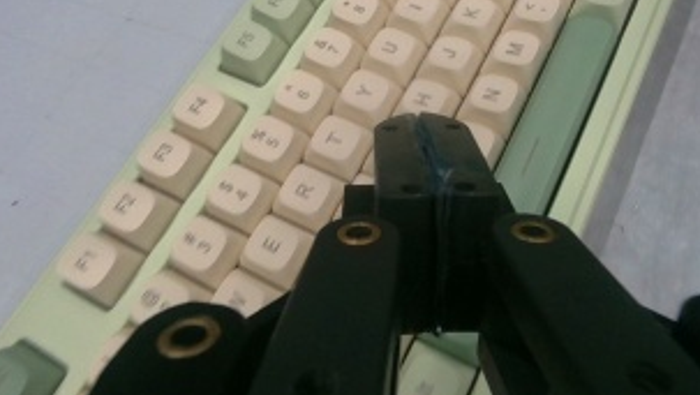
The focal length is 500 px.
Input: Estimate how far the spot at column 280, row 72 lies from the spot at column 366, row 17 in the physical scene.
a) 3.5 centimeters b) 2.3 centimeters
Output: a
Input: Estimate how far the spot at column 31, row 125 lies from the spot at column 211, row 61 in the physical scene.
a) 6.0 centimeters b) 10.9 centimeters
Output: b
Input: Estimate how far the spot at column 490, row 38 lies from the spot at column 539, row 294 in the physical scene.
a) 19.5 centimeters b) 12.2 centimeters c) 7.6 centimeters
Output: b
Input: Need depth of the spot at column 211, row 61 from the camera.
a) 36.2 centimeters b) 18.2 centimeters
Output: b
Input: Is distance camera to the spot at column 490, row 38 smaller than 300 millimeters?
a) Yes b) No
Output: a
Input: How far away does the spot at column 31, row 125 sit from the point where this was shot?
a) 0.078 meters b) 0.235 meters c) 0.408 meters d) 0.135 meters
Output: b
